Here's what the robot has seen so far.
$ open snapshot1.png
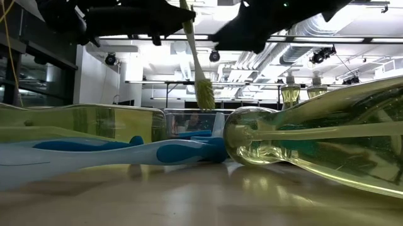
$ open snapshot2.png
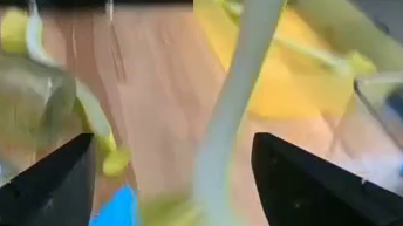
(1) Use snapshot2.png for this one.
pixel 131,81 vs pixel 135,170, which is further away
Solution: pixel 131,81
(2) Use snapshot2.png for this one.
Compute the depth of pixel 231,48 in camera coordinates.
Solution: about 0.448 m
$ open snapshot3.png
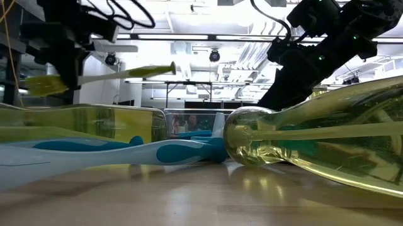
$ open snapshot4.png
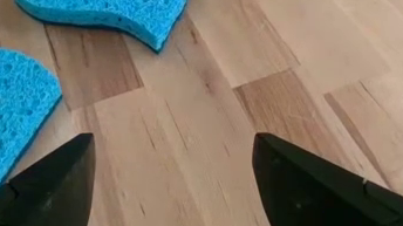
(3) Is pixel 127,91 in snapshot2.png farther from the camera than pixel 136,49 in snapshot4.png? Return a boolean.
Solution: true
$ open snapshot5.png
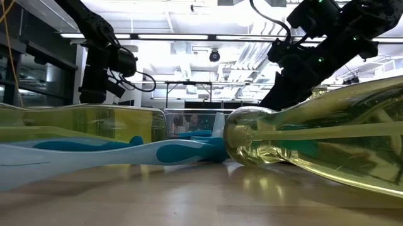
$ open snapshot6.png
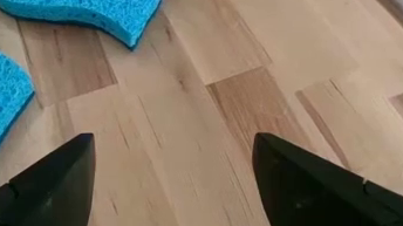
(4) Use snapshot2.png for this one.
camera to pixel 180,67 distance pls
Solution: about 0.472 m
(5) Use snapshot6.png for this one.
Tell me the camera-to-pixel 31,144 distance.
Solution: about 0.182 m
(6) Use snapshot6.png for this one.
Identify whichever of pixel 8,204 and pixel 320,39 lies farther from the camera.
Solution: pixel 320,39
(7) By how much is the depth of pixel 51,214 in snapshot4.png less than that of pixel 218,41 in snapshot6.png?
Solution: 0.161 m
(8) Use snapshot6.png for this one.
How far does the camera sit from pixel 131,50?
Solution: about 0.217 m
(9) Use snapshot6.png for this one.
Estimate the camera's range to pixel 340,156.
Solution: about 0.205 m
